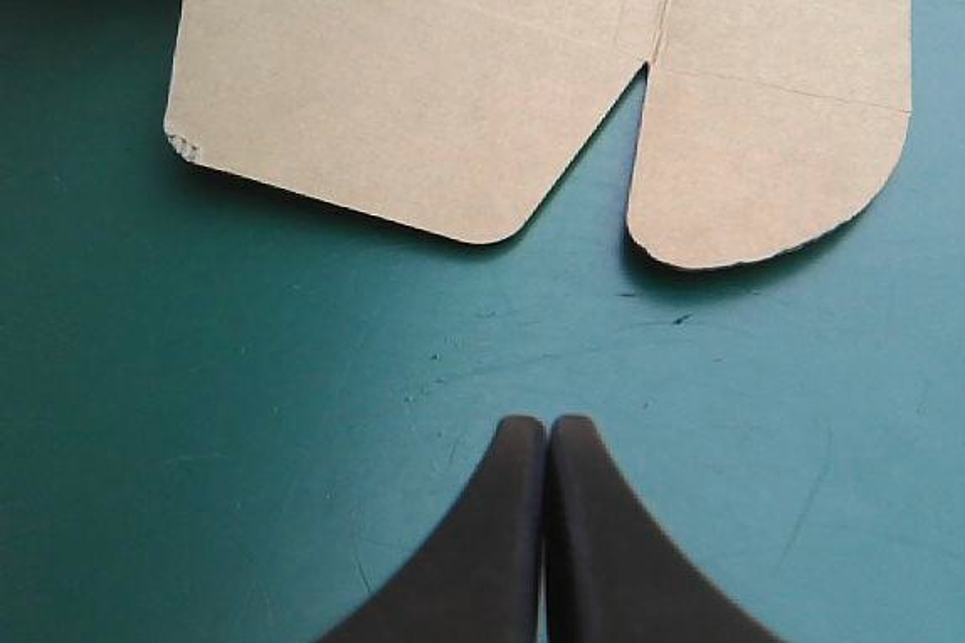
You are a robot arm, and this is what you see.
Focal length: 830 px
Q1. Required end-effector translation to the box at (506,61)?
A. left: 13 millimeters, then up: 31 millimeters, then forward: 221 millimeters
B. left: 13 millimeters, then down: 31 millimeters, then forward: 221 millimeters
A1. A.

